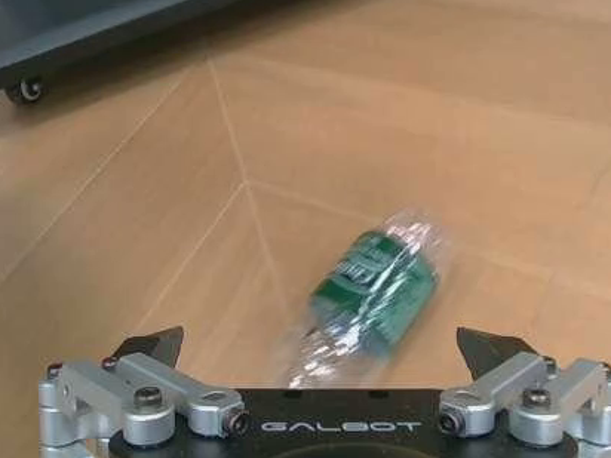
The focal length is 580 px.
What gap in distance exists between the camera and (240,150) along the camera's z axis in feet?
1.631

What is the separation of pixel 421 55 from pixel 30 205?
0.378 metres

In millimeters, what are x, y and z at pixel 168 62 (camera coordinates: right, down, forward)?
(-144, -174, 595)

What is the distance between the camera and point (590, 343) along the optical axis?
345mm

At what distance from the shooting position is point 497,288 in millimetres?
377

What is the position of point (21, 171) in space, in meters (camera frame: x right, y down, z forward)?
(-0.269, -0.055, 0.537)

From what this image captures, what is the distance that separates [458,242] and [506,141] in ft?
0.335

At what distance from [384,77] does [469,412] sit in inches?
16.74

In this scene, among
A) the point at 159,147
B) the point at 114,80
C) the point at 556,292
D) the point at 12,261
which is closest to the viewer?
the point at 556,292

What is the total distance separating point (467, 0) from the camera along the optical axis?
1.841 ft

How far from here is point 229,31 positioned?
1.992 feet

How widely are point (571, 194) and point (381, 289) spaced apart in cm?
17.5

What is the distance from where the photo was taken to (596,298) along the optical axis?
1.182ft

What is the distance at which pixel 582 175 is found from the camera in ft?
1.365

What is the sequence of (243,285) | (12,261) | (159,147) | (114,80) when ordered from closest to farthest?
(243,285), (12,261), (159,147), (114,80)

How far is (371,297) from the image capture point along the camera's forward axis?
32.4 centimetres

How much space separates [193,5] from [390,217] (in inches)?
11.41

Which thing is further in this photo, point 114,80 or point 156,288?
point 114,80

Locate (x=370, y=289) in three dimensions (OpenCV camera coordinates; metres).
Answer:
(0.036, 0.034, 0.326)

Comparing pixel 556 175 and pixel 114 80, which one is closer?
pixel 556 175

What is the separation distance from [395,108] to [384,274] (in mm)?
208

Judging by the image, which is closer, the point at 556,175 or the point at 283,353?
the point at 283,353

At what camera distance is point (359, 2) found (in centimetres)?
59.3
